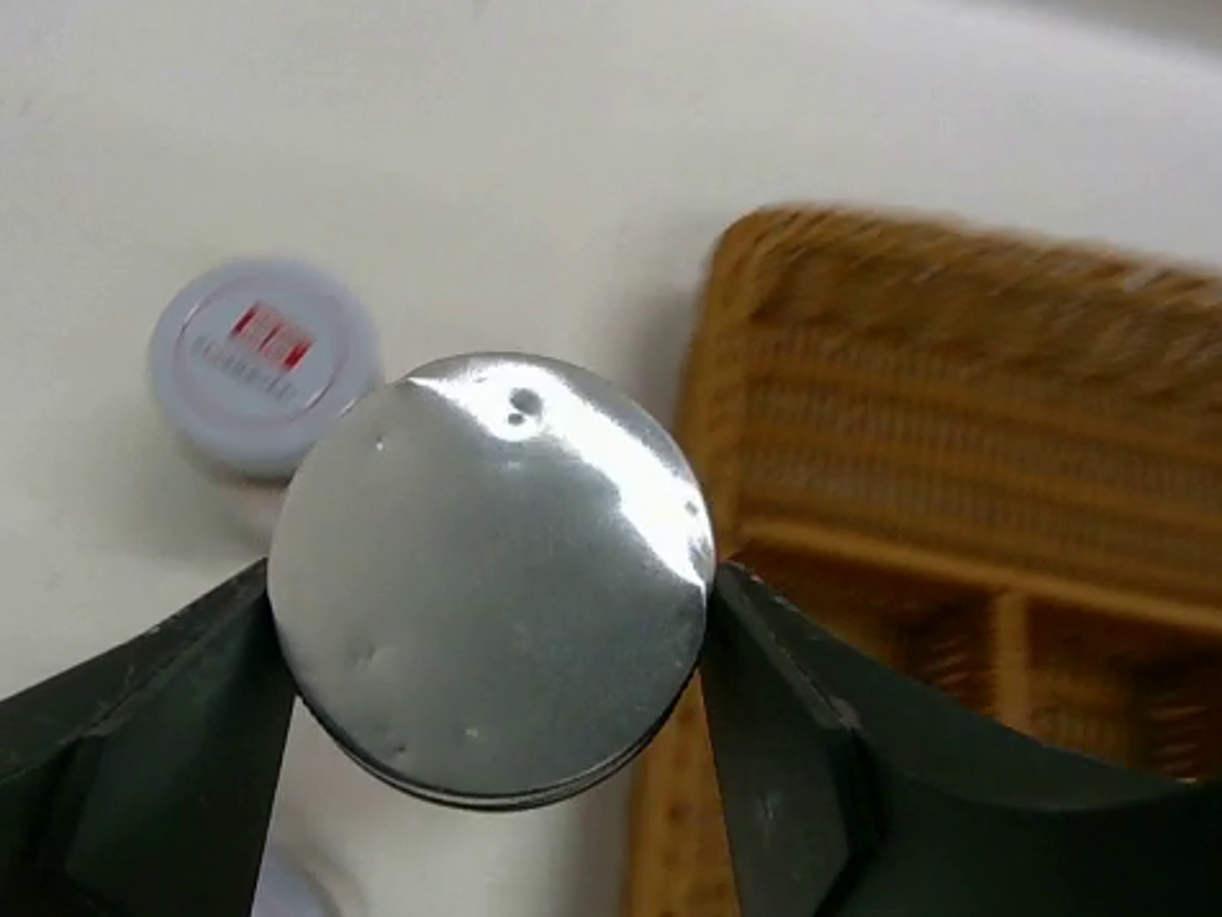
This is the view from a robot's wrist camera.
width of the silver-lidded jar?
Roughly 5.8 centimeters.
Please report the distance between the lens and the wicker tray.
Roughly 37.9 centimeters.
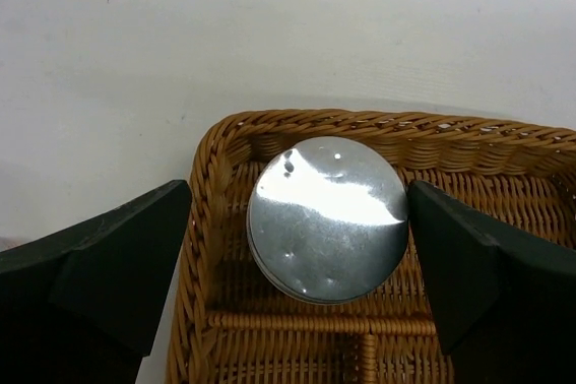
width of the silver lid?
Roughly 5.5 centimeters.
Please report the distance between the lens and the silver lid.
Roughly 13.2 centimeters.
